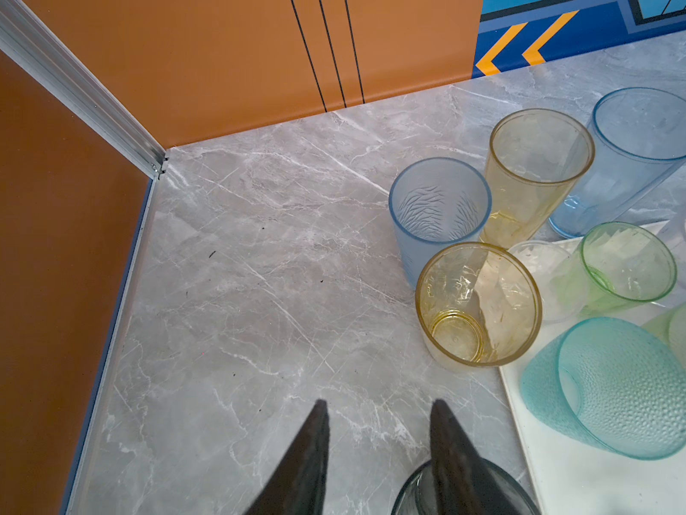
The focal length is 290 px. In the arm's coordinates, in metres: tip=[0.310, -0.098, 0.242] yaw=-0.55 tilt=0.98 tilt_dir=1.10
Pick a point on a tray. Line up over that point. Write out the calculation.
Tray: pixel (585, 474)
Where the gripper would land: (402, 423)
Error right in the picture ≈ 0.162 m
Error up in the picture ≈ -0.039 m
Picture right, in the arm's axes = (cos(yaw), sin(yaw)) = (cos(-0.55), sin(-0.55)) = (0.853, -0.523)
Picture up, in the arm's axes = (-sin(yaw), cos(yaw)) = (0.523, 0.853)
Move = error right × picture right + error up × picture up = 0.162 × (0.853, -0.523) + (-0.039) × (0.523, 0.853) = (0.118, -0.118) m
Goal = tip + move = (0.310, -0.098) + (0.118, -0.118) = (0.428, -0.216) m
Length of the move = √(0.118² + (-0.118)²) = 0.167 m
Lined up before the move (within 0.02 m)? 0.167 ≥ 0.02, so no
